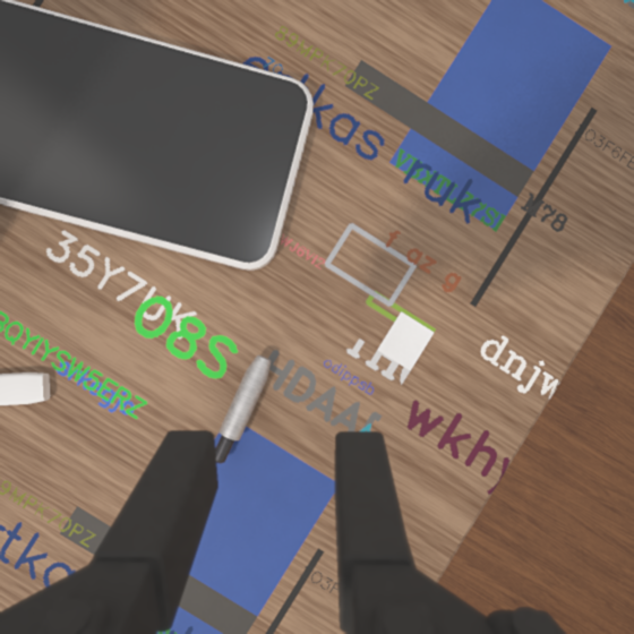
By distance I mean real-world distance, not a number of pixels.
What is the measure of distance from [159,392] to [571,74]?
21.1 centimetres

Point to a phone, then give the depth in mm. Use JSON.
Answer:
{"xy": [146, 137], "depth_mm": 168}

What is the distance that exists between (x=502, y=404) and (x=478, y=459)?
0.078ft

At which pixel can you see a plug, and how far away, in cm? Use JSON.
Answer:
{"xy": [242, 405], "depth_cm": 16.7}

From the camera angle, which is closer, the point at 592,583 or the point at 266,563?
the point at 266,563

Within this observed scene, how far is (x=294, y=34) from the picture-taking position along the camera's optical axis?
0.178 metres

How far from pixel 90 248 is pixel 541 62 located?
19.7 cm

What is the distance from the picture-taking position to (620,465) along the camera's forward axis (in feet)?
2.988

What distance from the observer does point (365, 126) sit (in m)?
0.179

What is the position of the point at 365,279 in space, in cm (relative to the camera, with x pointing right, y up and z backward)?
(1.9, 1.5, -17.8)

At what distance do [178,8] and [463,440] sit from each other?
20.8 cm

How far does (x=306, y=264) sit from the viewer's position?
17.7 centimetres

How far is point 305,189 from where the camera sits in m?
0.178

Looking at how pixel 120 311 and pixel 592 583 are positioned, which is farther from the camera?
pixel 592 583

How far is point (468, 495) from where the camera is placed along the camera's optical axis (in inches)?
7.02

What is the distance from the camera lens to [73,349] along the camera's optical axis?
0.174 m

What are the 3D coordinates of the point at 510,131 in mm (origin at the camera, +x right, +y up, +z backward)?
(79, 75, -180)

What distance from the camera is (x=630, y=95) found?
7.16 inches
